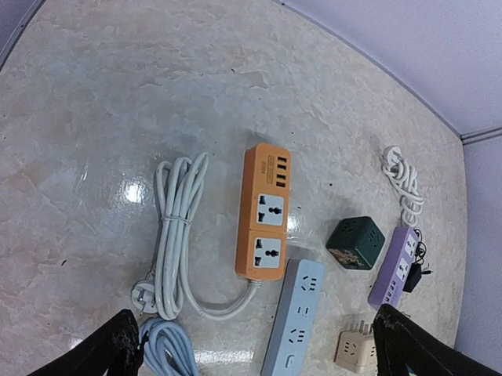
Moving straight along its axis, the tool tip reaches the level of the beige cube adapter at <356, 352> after 13.3 cm.
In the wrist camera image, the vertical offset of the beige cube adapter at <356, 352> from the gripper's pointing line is 27.6 cm down.
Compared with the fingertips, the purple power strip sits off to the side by 22.4 cm right.
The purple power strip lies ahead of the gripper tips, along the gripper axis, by 22.3 cm.
